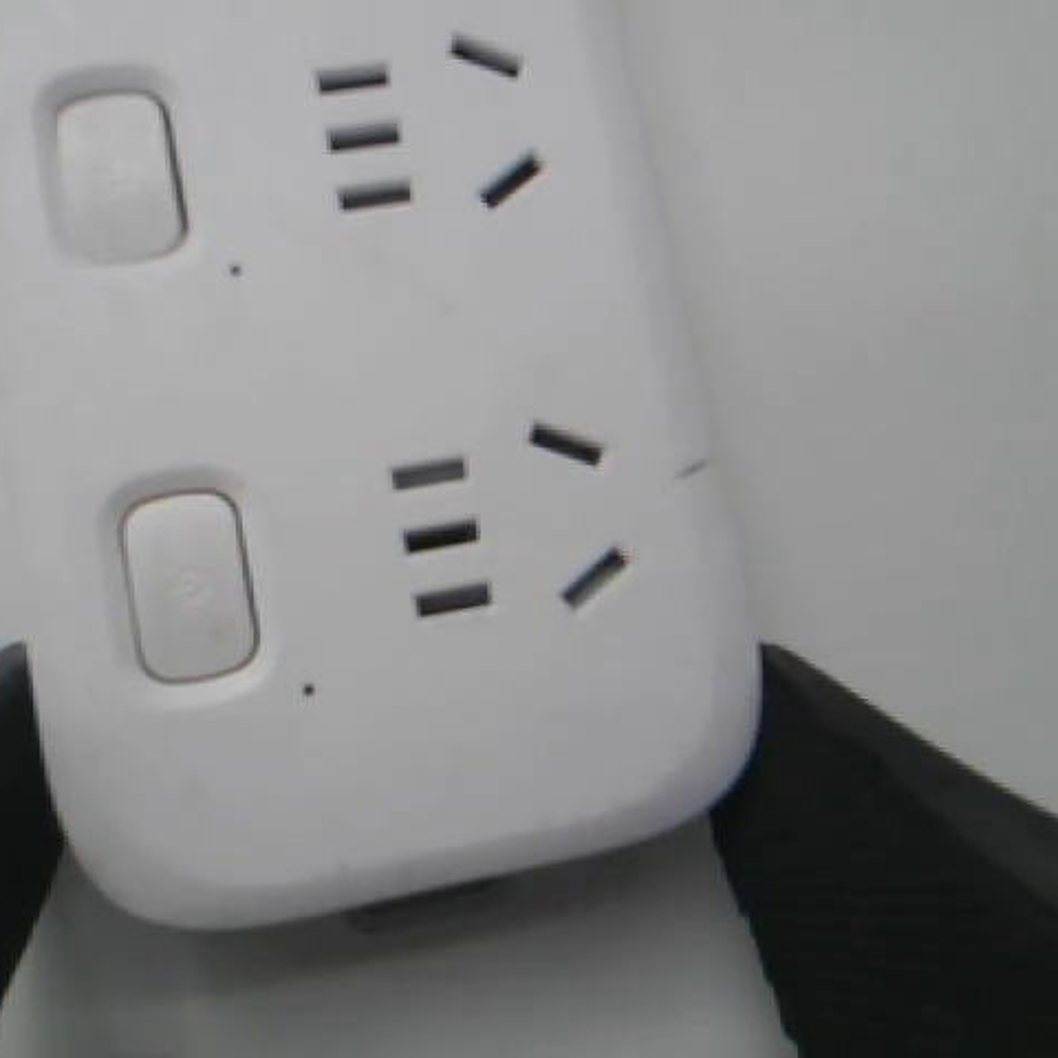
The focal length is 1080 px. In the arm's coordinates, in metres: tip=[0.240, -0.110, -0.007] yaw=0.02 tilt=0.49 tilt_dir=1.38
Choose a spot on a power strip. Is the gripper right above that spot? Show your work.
Power strip: pixel (389, 627)
Spot straight below the gripper: (403, 769)
Error right in the picture ≈ -0.004 m
Error up in the picture ≈ 0.016 m
Picture right, in the arm's axes = (cos(yaw), sin(yaw)) = (cos(0.02), sin(0.02)) = (1.000, 0.020)
Picture up, in the arm's axes = (-sin(yaw), cos(yaw)) = (-0.020, 1.000)
Move = error right × picture right + error up × picture up = -0.004 × (1.000, 0.020) + 0.016 × (-0.020, 1.000) = (-0.004, 0.016) m
New position = tip + move = (0.240, -0.110) + (-0.004, 0.016) = (0.236, -0.094) m
Length of the move = √((-0.004)² + 0.016²) = 0.016 m
Lined up (within 0.02 m)? 0.016 < 0.02, so yes
